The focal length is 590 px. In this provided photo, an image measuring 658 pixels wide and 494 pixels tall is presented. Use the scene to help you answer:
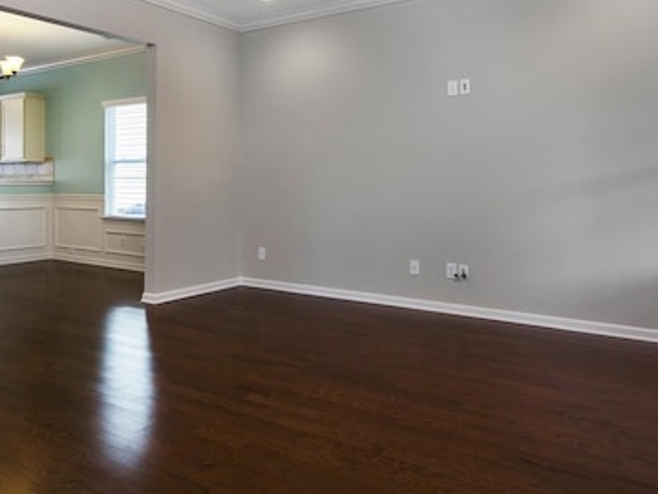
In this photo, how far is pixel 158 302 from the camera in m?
5.14

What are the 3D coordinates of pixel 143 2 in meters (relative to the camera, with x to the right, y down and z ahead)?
(-1.59, -2.09, 4.81)

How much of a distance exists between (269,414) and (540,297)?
2.83m

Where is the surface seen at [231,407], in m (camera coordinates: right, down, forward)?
(-0.48, 0.78, 2.83)

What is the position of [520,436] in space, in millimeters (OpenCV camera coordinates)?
(801, 817, 2732)

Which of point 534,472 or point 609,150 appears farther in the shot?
point 609,150

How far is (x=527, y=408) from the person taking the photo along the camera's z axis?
307 centimetres

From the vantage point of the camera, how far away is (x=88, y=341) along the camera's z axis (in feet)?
12.6

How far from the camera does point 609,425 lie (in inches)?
115

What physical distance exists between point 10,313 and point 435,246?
3624 millimetres

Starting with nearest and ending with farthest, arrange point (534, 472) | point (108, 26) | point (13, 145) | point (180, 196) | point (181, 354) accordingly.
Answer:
point (534, 472) < point (181, 354) < point (108, 26) < point (180, 196) < point (13, 145)

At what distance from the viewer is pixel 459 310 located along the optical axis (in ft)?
16.9

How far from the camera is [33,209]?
7.59 metres

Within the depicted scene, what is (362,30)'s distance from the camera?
17.9 feet

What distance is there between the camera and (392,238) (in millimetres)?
5427

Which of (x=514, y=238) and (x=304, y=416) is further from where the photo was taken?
(x=514, y=238)

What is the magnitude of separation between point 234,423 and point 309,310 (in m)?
2.52

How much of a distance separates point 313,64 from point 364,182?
4.14 ft

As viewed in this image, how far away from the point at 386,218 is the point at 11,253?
512cm

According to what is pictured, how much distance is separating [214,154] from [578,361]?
363 centimetres

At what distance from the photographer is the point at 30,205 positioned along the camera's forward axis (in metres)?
7.52

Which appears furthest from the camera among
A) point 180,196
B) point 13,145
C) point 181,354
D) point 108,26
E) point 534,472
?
point 13,145
